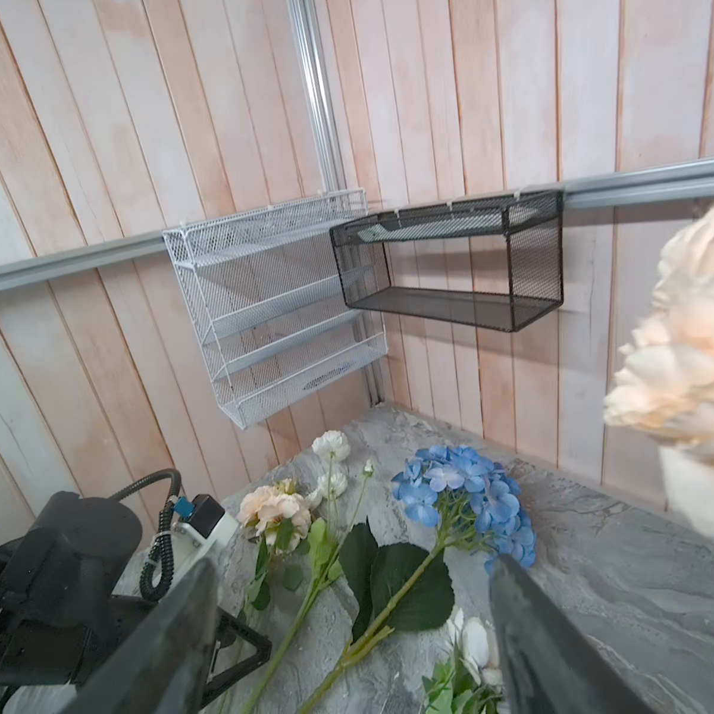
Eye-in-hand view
Prompt: If I crop the image to keep only what lies left of the gripper, will the blue hydrangea at (443, 469) still be in the crop?
A. yes B. no
Response: B

Prompt: If the gripper moved left, as seen from its wrist camera, would that carry it toward the blue hydrangea at (443, 469)?
A. no B. yes
Response: A

